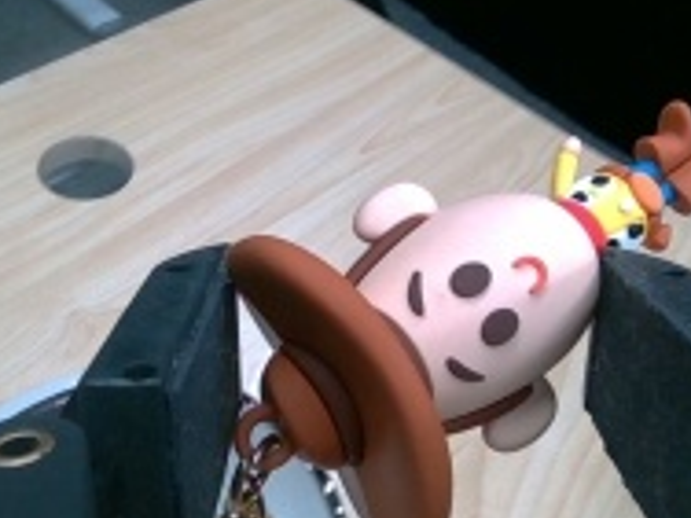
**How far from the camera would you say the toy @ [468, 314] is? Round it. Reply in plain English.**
Roughly 0.10 metres from the viewpoint.

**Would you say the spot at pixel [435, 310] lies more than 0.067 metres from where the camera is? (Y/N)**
Y

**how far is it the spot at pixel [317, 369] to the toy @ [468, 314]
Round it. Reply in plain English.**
Straight line: 0.02 metres.

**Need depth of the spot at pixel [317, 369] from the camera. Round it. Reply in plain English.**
0.10 metres, roughly.

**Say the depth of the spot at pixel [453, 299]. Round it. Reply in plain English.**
That's 0.10 metres.

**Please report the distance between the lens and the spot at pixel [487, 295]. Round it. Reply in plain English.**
Approximately 0.10 metres.

